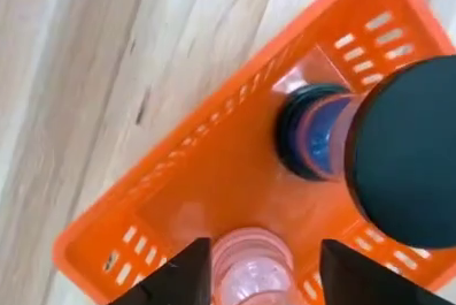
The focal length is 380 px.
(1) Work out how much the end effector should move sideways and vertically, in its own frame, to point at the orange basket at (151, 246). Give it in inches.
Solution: left: 2.0 inches / down: 1.3 inches
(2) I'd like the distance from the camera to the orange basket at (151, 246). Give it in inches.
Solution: 7.2 inches
